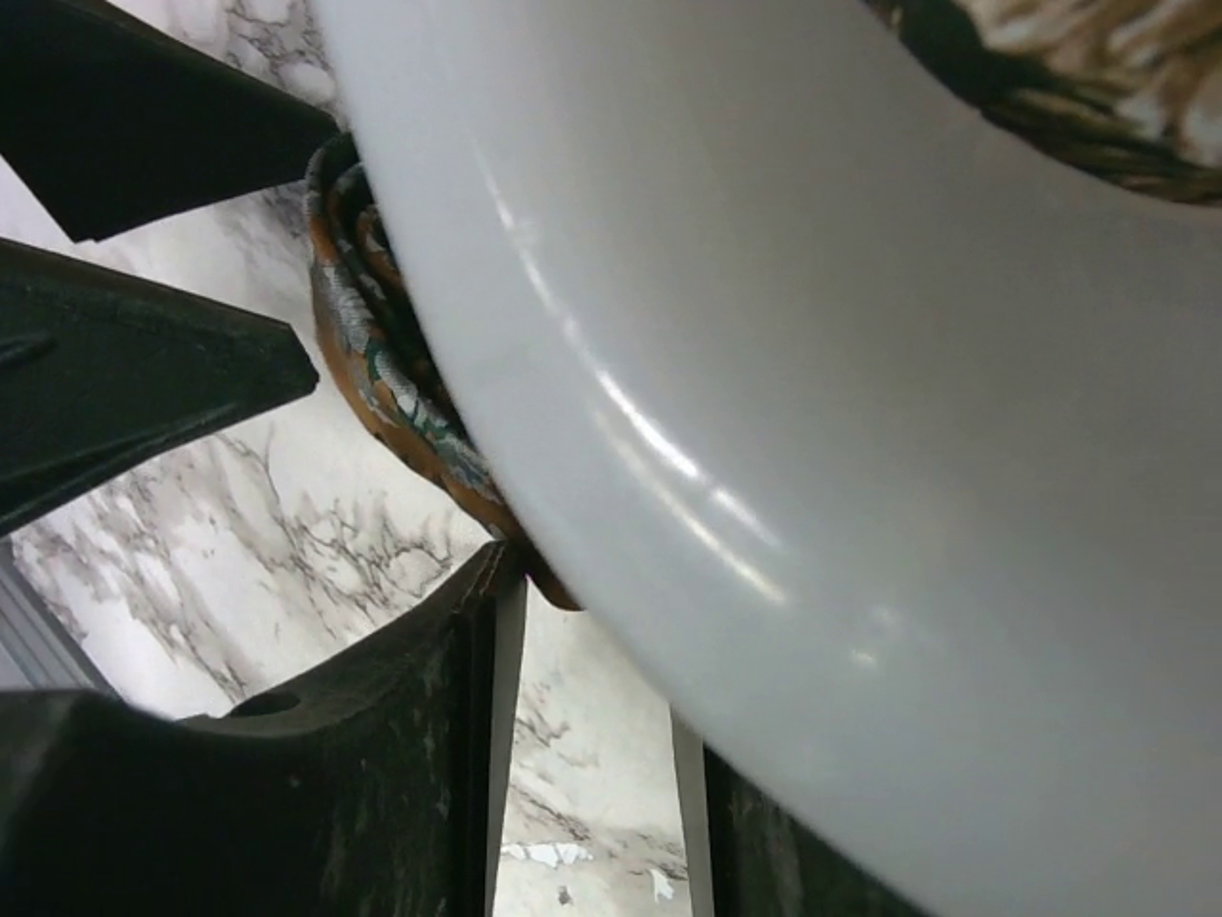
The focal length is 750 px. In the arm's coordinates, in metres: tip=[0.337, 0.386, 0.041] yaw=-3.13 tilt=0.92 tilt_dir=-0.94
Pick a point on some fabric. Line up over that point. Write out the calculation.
Fabric: at (371, 339)
Where the gripper would land: (648, 538)
Gap right in the image ≈ -0.017 m
Gap up in the image ≈ 0.044 m
Image right, in the arm's axes = (cos(yaw), sin(yaw)) = (cos(-3.13), sin(-3.13)) = (-1.000, -0.012)
Image up, in the arm's axes = (-sin(yaw), cos(yaw)) = (0.012, -1.000)
Move = gap right × image right + gap up × image up = -0.017 × (-1.000, -0.012) + 0.044 × (0.012, -1.000) = (0.018, -0.044) m
New position = tip + move = (0.337, 0.386) + (0.018, -0.044) = (0.355, 0.342) m
Length of the move = √(0.018² + (-0.044)²) = 0.048 m
Already lined up (within 0.02 m)? 0.048 ≥ 0.02, so no
